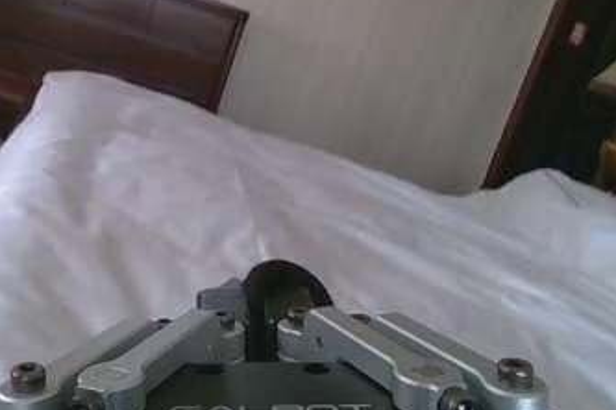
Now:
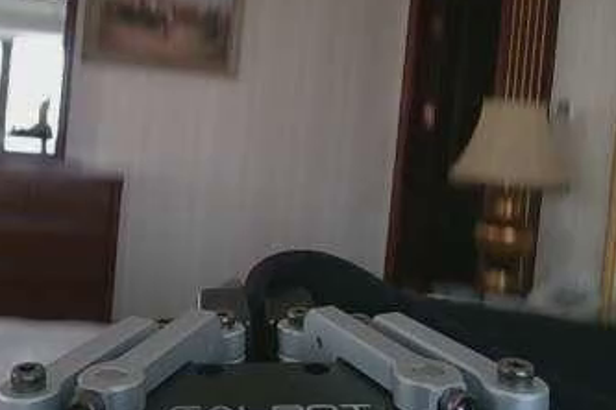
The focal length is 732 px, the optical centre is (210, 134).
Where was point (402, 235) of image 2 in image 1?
[513, 149]
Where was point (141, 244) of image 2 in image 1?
[248, 92]
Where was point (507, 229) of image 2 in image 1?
out of view
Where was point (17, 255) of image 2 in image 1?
[130, 64]
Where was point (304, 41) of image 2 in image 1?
out of view
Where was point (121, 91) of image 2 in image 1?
out of view
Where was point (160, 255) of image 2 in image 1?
[263, 107]
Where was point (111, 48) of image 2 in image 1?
out of view
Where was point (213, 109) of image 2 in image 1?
out of view
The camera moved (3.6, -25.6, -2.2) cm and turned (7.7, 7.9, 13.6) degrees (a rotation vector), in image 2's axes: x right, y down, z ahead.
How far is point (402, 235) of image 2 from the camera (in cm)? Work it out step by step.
Same point in image 1: (513, 149)
Lens distortion: small
With the camera's turn undone = (513, 149) rotated by (-7.7, -7.9, -13.6) degrees = (409, 187)
Disparity in y = 187 - 235 = -48 px
Pixels from centre = 187 - 134 = 53 px
Depth = (focal length * move down - pixels from centre * move ahead) / disparity = (732 * (-25.6) - 53 * (-2.2)) / (-48) = (-18739.2 - (-116.6)) / (-48) = -18622.6 / (-48) = 388.0 cm
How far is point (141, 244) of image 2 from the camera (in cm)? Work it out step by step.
Same point in image 1: (248, 92)
Lens distortion: small
With the camera's turn undone = (248, 92) rotated by (-7.7, -7.9, -13.6) degrees = (148, 194)
Disparity in y = 194 - 244 = -50 px
Pixels from centre = 194 - 134 = 60 px
Depth = (focal length * move down - pixels from centre * move ahead) / disparity = (732 * (-25.6) - 60 * (-2.2)) / (-50) = (-18739.2 - (-132)) / (-50) = -18607.2 / (-50) = 372.1 cm
